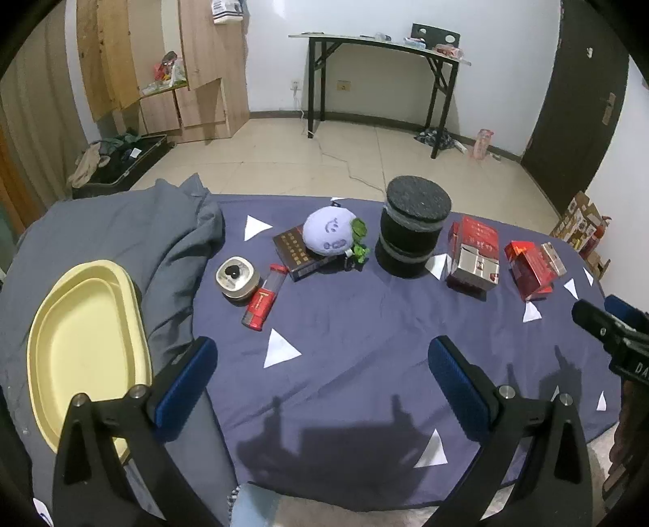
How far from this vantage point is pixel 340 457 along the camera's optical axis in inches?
7.06

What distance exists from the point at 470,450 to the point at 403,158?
1.531 m

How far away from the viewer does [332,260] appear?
289 mm

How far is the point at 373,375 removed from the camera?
22.3cm

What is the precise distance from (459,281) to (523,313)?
118mm

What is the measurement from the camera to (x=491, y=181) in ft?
4.387

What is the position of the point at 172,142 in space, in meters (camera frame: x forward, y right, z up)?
(1.447, -1.117, 0.957)

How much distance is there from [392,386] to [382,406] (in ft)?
0.072

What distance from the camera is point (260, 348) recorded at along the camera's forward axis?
0.766 ft

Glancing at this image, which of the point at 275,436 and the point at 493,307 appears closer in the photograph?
the point at 275,436

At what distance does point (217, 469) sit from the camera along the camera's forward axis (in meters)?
0.160

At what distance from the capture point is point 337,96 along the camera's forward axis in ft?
5.103

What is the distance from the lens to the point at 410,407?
20.6 cm

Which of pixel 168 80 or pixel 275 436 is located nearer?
pixel 275 436

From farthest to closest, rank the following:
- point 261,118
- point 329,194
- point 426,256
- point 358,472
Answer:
point 261,118
point 329,194
point 426,256
point 358,472

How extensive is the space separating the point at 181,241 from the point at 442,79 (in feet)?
5.603

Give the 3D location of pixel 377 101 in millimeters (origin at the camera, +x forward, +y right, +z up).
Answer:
(1545, 427, 1279)

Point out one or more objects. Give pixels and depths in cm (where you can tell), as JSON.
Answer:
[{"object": "red-and-silver carton", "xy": [475, 253], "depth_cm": 25.0}, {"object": "grey blanket", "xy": [162, 239], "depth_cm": 25.8}, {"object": "slim red box", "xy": [265, 298], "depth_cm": 25.7}, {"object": "yellow tray", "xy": [81, 345]}, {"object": "lilac plush", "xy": [329, 232], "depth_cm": 24.9}, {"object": "black foam cylinder", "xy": [414, 232], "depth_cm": 22.2}]
